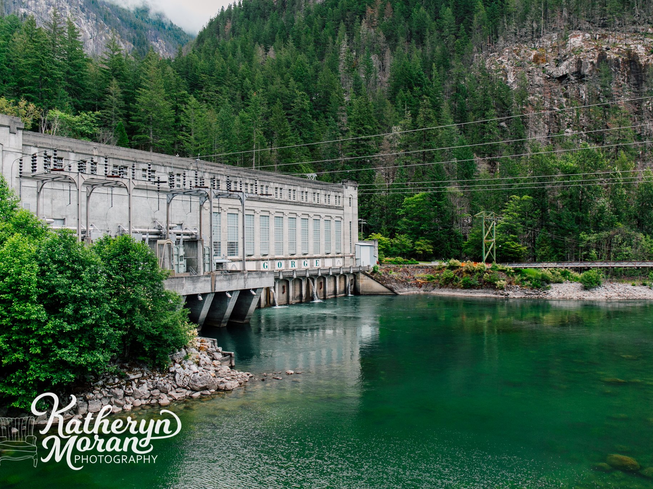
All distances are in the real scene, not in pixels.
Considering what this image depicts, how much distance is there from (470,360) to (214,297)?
2003 cm

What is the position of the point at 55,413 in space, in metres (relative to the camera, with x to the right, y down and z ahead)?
(-10.35, 6.48, 20.05)

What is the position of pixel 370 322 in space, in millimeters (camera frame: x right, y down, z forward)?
(3708, 6552, 43342)

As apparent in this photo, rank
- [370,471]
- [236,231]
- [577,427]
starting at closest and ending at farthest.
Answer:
[370,471], [577,427], [236,231]

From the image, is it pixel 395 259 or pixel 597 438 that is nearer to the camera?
pixel 597 438

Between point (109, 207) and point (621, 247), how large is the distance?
61.9 meters

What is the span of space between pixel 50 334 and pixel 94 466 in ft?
18.4

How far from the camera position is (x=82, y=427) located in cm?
1989

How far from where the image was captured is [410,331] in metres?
39.0

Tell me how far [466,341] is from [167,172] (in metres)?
29.2

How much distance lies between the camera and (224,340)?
3546cm

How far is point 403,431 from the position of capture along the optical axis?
19.6 m

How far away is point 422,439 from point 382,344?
1563cm

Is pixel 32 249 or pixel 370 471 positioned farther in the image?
pixel 32 249

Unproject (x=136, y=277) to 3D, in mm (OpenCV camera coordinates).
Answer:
(-8767, 1527, 24148)

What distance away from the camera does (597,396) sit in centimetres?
2289

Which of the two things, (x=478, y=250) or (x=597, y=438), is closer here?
(x=597, y=438)

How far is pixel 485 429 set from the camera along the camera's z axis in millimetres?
19521

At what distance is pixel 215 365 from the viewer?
26.6 meters

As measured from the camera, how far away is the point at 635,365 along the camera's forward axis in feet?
91.0

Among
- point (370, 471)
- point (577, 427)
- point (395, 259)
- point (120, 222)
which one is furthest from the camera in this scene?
point (395, 259)

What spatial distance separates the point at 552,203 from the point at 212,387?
66.9 metres

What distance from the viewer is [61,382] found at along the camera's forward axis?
68.6ft
